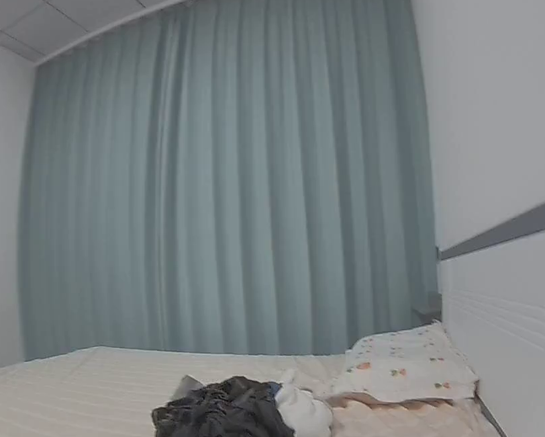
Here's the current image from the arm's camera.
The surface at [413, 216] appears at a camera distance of 1.83 m.
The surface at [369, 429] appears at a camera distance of 0.69 m.
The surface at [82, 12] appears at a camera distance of 2.61 m.
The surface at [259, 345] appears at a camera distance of 1.98 m.
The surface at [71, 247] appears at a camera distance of 2.60 m.
